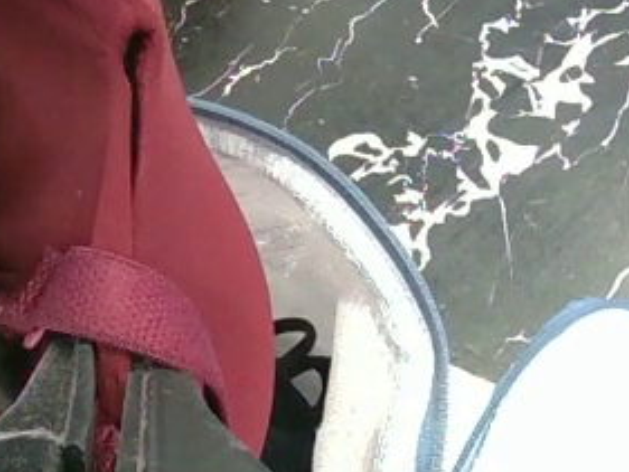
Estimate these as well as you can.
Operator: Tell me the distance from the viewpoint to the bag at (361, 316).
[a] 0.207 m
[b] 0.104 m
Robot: [a] 0.207 m
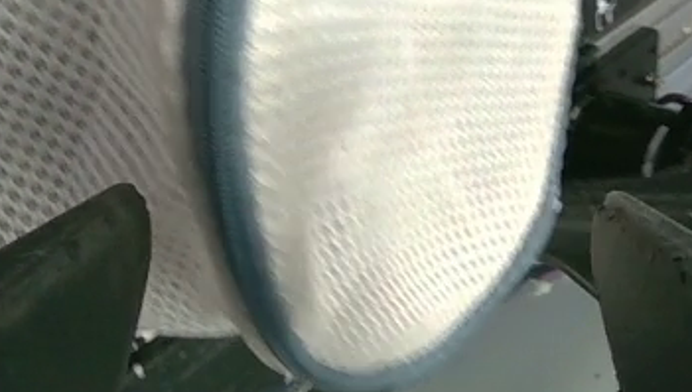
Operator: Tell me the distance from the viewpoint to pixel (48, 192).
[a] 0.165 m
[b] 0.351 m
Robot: [a] 0.165 m
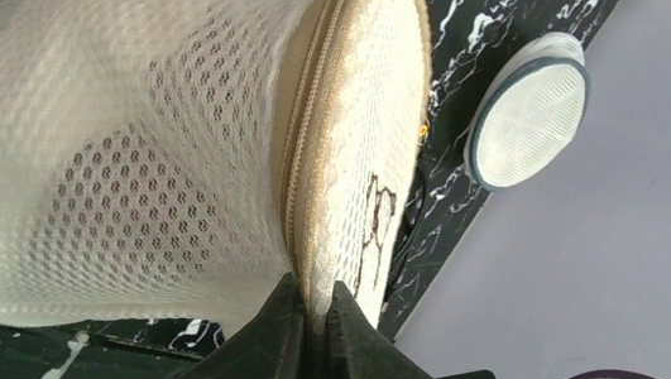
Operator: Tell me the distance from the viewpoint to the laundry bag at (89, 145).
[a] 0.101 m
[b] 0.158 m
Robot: [b] 0.158 m
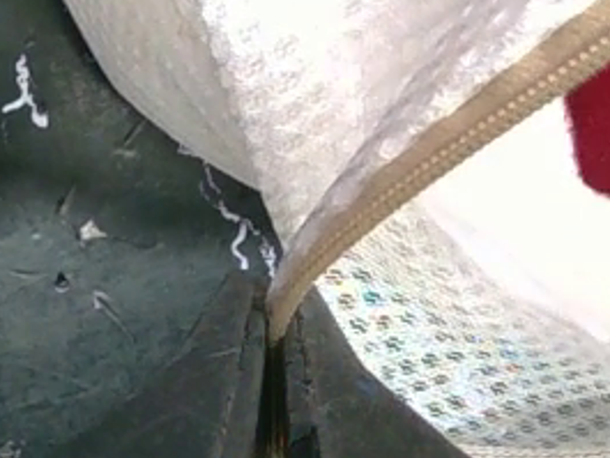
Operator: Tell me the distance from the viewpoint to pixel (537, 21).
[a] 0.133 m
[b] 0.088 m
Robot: [b] 0.088 m
